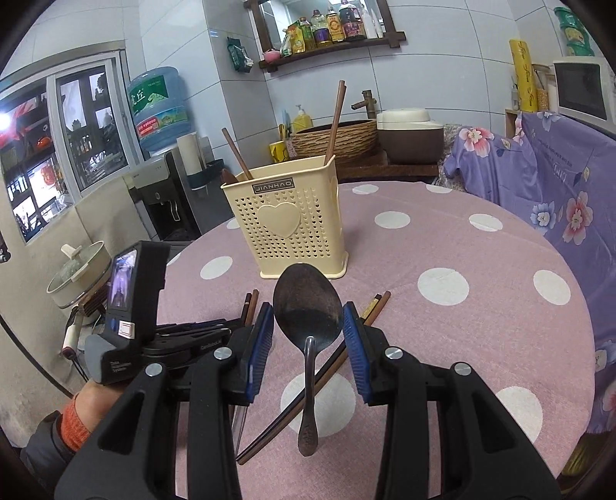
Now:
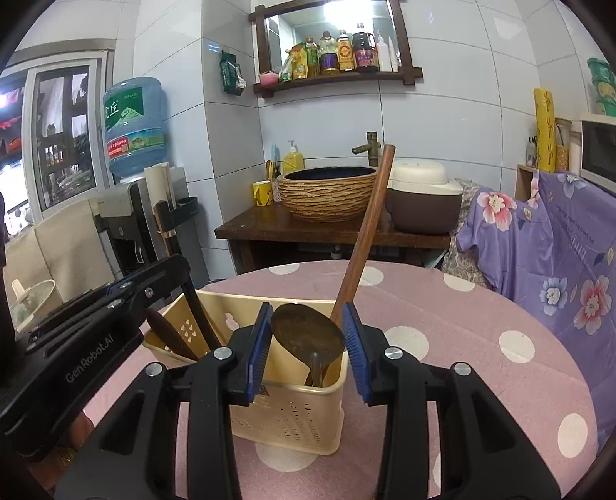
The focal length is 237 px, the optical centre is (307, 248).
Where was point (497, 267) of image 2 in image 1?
[481, 188]
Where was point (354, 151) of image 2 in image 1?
[353, 107]
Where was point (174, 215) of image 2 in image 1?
[205, 174]
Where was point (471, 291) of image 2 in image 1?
[449, 192]
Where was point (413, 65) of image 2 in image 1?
[396, 30]
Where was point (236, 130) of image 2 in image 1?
[250, 101]
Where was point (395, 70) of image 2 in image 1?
[380, 36]
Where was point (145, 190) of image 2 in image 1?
[179, 157]
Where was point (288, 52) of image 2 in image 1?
[285, 31]
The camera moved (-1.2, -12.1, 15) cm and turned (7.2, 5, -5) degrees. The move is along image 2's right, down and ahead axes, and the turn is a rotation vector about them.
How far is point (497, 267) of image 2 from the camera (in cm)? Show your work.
Same point in image 1: (481, 188)
Lens distortion: too large to triangulate
Estimated depth ≈ 49.1 cm
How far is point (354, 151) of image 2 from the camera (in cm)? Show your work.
Same point in image 1: (353, 107)
Lens distortion: too large to triangulate
Estimated depth ≈ 85.4 cm
